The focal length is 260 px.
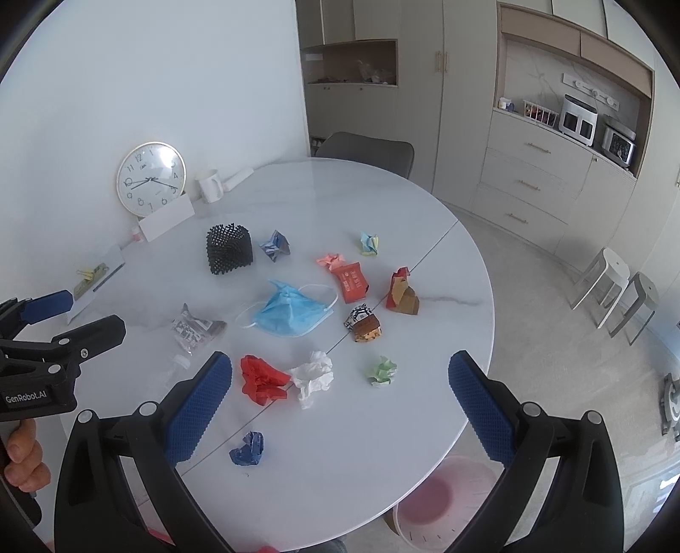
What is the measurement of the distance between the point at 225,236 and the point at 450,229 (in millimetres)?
556

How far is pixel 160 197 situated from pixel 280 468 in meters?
0.846

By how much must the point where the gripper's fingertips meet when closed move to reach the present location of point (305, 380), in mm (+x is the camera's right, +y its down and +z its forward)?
(-49, 108, 232)

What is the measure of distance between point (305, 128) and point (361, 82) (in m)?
1.424

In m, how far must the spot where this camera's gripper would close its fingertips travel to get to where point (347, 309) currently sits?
0.346

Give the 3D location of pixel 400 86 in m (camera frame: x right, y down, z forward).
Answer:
(0.498, -1.569, 1.659)

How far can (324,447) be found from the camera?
31.0cm

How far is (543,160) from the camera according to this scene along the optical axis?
4.121 ft

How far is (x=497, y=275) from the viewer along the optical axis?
151.1cm

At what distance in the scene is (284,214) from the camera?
27.98 inches

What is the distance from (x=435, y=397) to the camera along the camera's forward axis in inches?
13.69

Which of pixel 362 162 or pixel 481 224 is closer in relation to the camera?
pixel 362 162

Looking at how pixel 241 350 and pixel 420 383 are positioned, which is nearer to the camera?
pixel 420 383

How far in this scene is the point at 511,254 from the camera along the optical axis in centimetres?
164.6

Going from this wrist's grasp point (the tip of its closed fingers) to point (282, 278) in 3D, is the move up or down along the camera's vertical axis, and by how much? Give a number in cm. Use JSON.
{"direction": "up", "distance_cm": 4.1}

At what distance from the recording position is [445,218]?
663mm

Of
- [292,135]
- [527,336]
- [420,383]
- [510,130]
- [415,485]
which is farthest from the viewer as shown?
[510,130]

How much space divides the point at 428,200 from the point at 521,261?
1.378m

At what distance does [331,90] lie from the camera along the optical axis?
2103 mm

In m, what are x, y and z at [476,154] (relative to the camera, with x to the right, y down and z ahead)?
(1.039, -0.952, 1.627)

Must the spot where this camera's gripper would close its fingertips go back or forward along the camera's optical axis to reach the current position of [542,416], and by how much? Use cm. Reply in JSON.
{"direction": "back", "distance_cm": 7.3}

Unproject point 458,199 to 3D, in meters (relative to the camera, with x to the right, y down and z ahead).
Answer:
(1.009, -0.685, 1.984)

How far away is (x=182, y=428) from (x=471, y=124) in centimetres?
213.0

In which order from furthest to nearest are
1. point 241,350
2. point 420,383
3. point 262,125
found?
1. point 262,125
2. point 241,350
3. point 420,383

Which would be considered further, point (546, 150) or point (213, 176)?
point (546, 150)

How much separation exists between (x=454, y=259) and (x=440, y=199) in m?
1.818

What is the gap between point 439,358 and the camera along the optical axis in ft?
1.291
